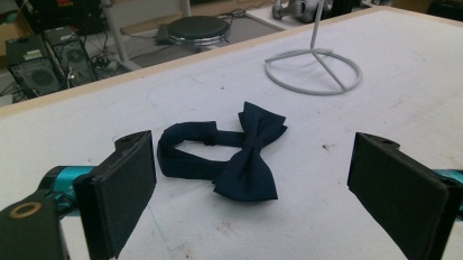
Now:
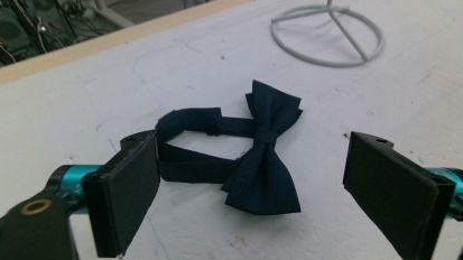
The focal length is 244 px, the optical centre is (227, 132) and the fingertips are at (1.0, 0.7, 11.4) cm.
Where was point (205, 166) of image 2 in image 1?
[200, 164]
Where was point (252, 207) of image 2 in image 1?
[237, 195]
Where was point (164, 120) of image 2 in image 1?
[168, 130]
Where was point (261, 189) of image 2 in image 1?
[245, 182]
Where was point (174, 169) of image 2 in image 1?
[172, 165]
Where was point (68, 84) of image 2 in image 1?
[93, 106]
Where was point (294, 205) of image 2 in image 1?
[272, 194]
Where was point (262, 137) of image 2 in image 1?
[249, 142]
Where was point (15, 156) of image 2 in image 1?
[44, 159]
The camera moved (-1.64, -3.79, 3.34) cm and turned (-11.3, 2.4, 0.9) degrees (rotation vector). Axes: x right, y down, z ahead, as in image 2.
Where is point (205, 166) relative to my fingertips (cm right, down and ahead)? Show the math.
Match in image 1: (200, 164)
Lens distortion: small
Without the rotation = (200, 164) rotated by (11.3, -2.4, -0.9) degrees = (190, 116)
Disparity in y = 116 - 166 = -50 px
Pixels from centre = 116 - 132 = -16 px
Depth = (focal length * move down - pixels from centre * move ahead) / disparity = (244 * (-3.79) - (-16) * 3.34) / (-50) = (-924.76 - (-53.44)) / (-50) = -871.32 / (-50) = 17.4 cm
Right of the camera = (x - centre x) * depth / focal length = (205 - 227) * 17.4 / 244 = -1.6 cm
Down from the camera = (y - centre y) * depth / focal length = (166 - 132) * 17.4 / 244 = 2.4 cm
Offset = (right, down, depth) - fingertips = (-1.6, 2.4, 17.4) - (1.0, 0.7, 11.4) = (-2.6, 1.7, 6.0) cm
Between the fingers? no
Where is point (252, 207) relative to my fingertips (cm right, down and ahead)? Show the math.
Match in image 1: (237, 195)
Lens distortion: small
Without the rotation = (237, 195) rotated by (11.3, -2.4, -0.9) degrees = (227, 145)
Disparity in y = 145 - 207 = -62 px
Pixels from centre = 145 - 132 = 13 px
Depth = (focal length * move down - pixels from centre * move ahead) / disparity = (244 * (-3.79) - 13 * 3.34) / (-62) = (-924.76 - 43.42) / (-62) = -968.18 / (-62) = 15.6 cm
Right of the camera = (x - centre x) * depth / focal length = (252 - 227) * 15.6 / 244 = 1.6 cm
Down from the camera = (y - centre y) * depth / focal length = (207 - 132) * 15.6 / 244 = 4.8 cm
Offset = (right, down, depth) - fingertips = (1.6, 4.8, 15.6) - (1.0, 0.7, 11.4) = (0.6, 4.1, 4.2) cm
Between the fingers? no
